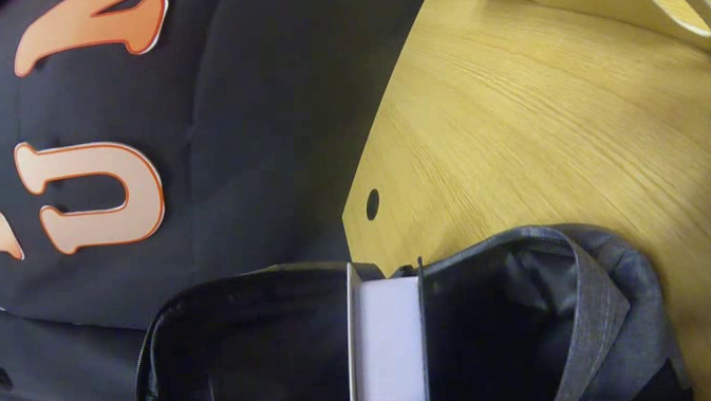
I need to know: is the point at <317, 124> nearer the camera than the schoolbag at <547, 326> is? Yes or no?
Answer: No
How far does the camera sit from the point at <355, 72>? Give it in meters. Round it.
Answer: 0.57 m
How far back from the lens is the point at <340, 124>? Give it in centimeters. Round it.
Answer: 63 cm
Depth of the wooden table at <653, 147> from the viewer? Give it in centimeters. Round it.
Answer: 14 cm
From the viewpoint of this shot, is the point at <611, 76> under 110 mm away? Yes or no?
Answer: No
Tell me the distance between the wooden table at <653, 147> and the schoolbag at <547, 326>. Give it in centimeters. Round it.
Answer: 15 cm
